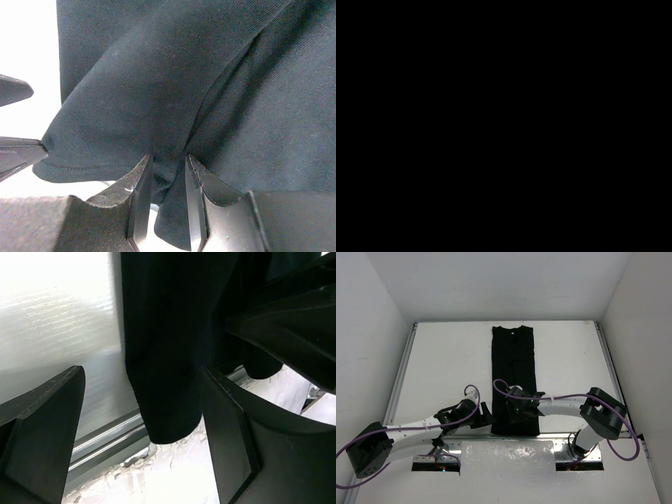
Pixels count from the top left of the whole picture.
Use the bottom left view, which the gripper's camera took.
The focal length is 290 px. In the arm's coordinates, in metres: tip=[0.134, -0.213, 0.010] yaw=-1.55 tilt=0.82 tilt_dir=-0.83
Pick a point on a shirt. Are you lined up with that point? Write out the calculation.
Shirt: at (186, 292)
Going straight down, the gripper lands at: (120, 358)
Offset right in the picture ≈ 0.037 m
Offset up in the picture ≈ 0.035 m
Picture right, in the arm's axes = (cos(yaw), sin(yaw)) = (cos(-1.55), sin(-1.55)) = (0.021, -1.000)
Picture up, in the arm's axes = (-sin(yaw), cos(yaw)) = (1.000, 0.021)
Move = offset right × picture right + offset up × picture up = 0.037 × (0.021, -1.000) + 0.035 × (1.000, 0.021) = (0.036, -0.036) m
New position = tip + move = (0.134, -0.213) + (0.036, -0.036) = (0.170, -0.249) m
Distance to move = √(0.036² + (-0.036)²) = 0.051 m
Lined up (within 0.02 m)? 0.051 ≥ 0.02, so no
